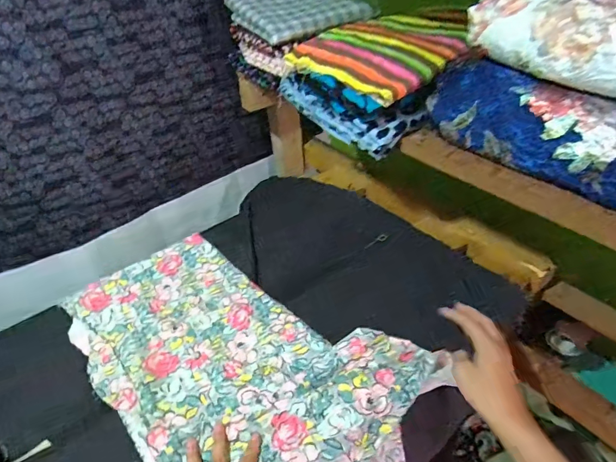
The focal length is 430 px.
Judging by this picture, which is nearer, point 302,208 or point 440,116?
point 440,116

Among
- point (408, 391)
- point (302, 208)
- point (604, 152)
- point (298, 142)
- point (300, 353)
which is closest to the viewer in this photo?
point (604, 152)

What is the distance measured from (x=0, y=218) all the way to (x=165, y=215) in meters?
0.329

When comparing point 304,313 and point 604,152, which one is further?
point 304,313

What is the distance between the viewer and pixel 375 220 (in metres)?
0.766

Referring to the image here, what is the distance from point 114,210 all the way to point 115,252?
0.122 metres

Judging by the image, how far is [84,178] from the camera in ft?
2.500

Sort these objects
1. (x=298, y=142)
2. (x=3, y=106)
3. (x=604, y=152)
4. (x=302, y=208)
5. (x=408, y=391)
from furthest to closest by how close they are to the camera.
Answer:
(x=298, y=142)
(x=302, y=208)
(x=3, y=106)
(x=408, y=391)
(x=604, y=152)

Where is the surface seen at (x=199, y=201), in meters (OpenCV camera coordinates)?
(-0.256, -0.066, 0.993)

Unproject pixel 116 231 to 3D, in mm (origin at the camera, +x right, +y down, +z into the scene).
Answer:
(-415, 3, 900)

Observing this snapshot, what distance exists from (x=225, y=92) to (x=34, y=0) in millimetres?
358

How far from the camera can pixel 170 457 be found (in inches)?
18.01

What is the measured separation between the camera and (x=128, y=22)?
2.326 ft

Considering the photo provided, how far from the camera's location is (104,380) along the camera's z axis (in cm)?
54.6

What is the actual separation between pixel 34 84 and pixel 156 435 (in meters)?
0.561

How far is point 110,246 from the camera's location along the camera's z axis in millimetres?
892

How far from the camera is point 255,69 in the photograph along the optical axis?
2.394ft

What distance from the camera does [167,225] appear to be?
38.11 inches

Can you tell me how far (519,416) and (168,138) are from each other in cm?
72.8

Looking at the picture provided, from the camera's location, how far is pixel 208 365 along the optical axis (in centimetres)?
55.4

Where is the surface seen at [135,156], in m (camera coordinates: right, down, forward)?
(-0.333, -0.141, 0.809)

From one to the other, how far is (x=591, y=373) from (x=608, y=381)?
0.026 meters
